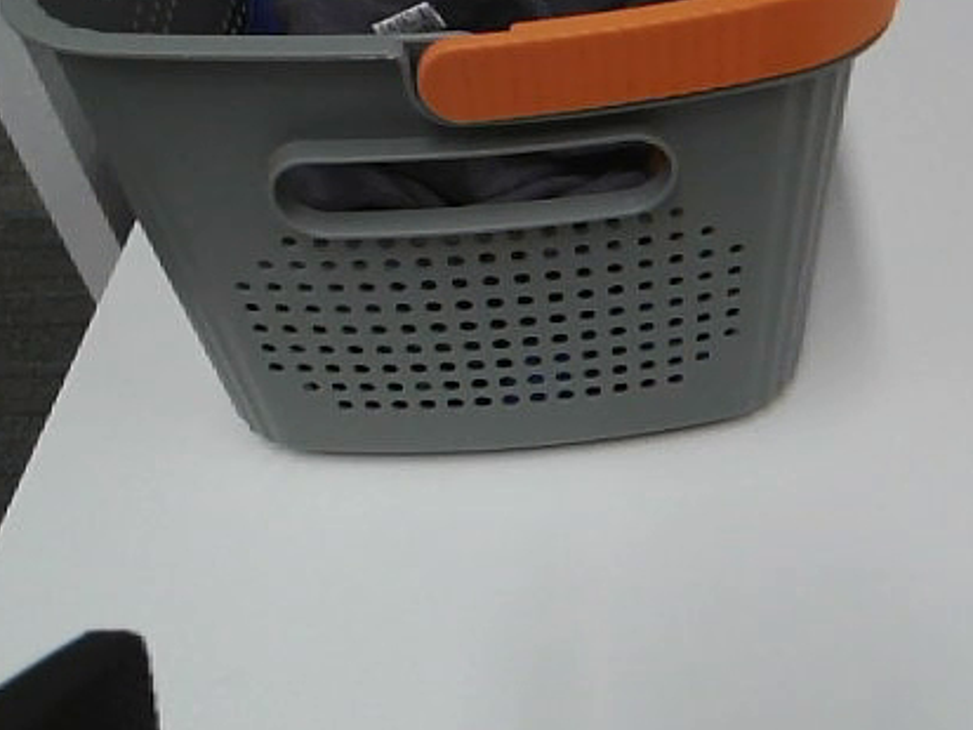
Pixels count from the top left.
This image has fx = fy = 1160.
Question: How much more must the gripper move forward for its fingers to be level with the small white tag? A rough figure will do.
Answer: About 41 centimetres along the axis.

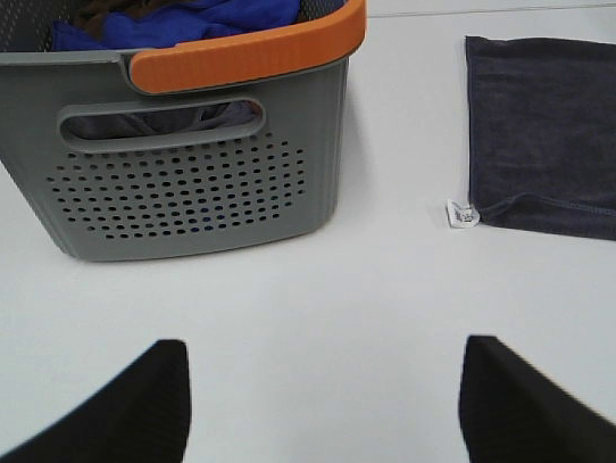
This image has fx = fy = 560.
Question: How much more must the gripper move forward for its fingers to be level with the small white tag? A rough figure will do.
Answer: About 35 centimetres along the axis.

